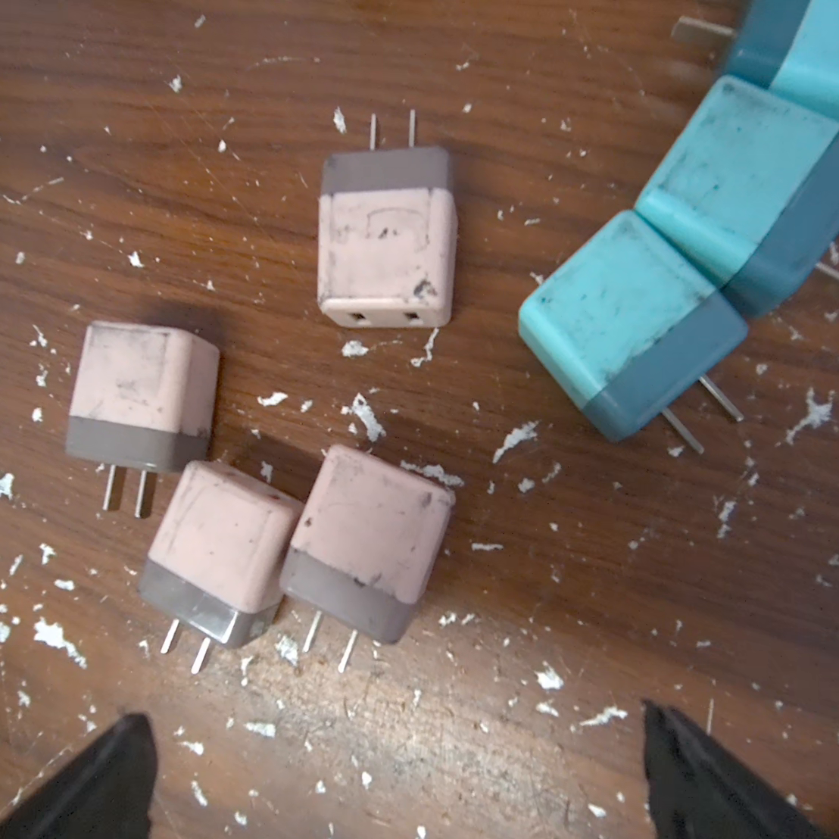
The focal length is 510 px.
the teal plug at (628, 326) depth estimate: 136 millimetres
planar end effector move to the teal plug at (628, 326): 66 millimetres to the right / 56 millimetres up
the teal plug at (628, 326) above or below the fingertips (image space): above
